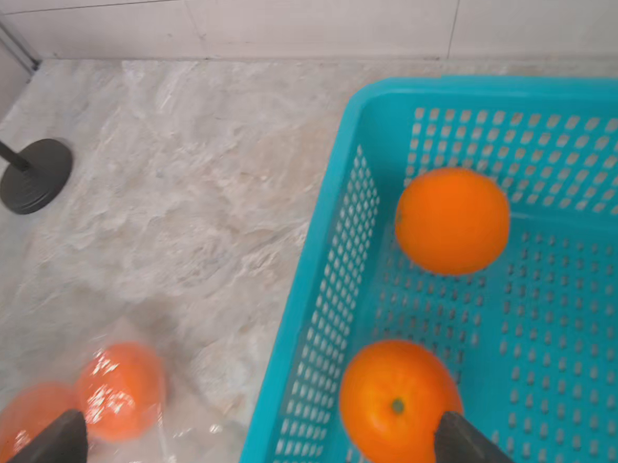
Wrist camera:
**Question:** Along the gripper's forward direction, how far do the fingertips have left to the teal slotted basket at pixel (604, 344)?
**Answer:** 0.130 m.

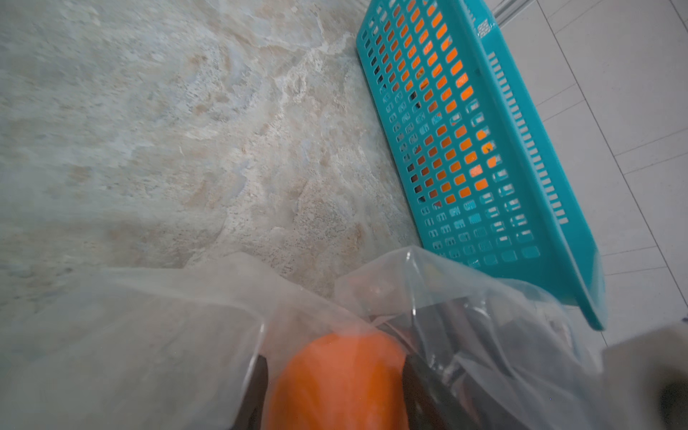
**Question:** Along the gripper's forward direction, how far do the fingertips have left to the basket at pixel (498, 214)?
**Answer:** 0.096 m.

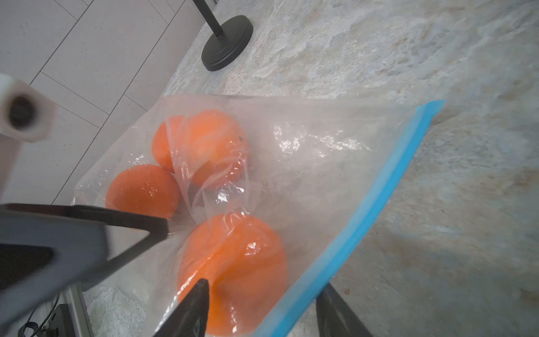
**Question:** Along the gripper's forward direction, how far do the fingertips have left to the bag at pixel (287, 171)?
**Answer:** 0.121 m.

